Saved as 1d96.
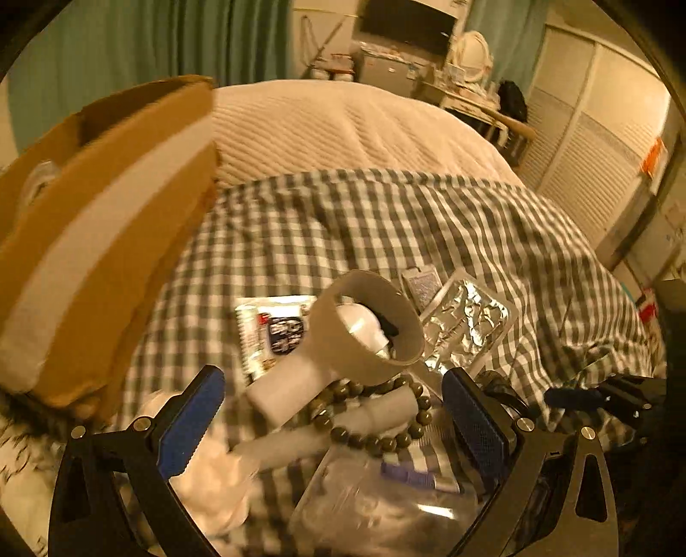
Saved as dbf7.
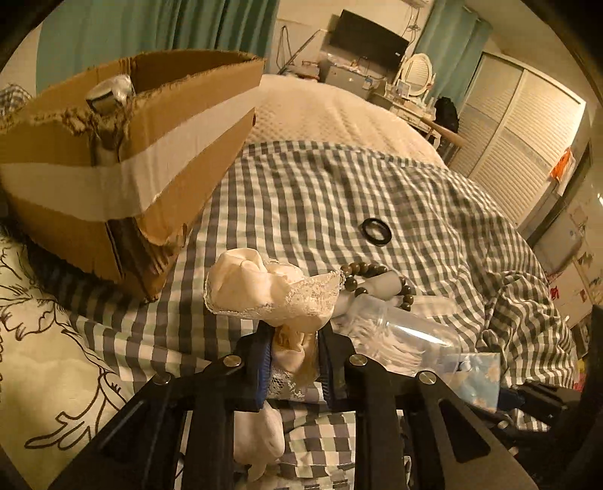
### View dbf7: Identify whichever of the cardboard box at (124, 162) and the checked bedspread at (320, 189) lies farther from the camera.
checked bedspread

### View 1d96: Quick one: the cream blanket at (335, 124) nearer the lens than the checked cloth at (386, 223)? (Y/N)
N

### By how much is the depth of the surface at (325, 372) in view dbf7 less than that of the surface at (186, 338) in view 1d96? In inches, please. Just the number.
3.9

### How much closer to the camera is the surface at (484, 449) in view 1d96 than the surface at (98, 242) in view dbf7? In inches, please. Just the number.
1.0

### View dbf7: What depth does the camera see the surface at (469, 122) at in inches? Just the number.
60.4

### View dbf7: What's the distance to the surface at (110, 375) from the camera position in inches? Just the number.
3.6

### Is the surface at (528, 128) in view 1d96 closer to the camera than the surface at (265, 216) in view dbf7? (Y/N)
N

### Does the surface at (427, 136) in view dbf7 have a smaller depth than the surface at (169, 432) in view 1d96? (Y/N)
N

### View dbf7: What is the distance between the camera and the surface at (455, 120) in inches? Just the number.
63.3

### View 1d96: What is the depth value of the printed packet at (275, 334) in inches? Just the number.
7.4

